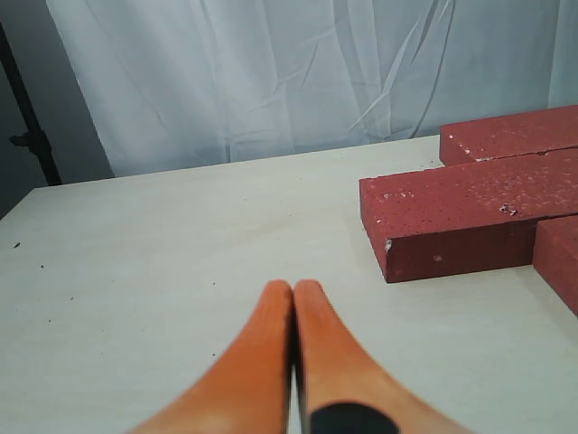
Input: At what distance from the camera does the brick at pixel [461, 218] appear? (in cm) Digits only.
Output: 39.9
Input: In this picture, how far from the camera is the dark stand at pixel [27, 118]? (in cm) Digits only.
Output: 70.4
Input: What's the range from the camera to pixel [377, 347]? (in cm) Digits only.
Output: 34.6
Input: Does the camera see pixel [292, 355] from a shorter distance than pixel [548, 234]? True or false?
Output: True.
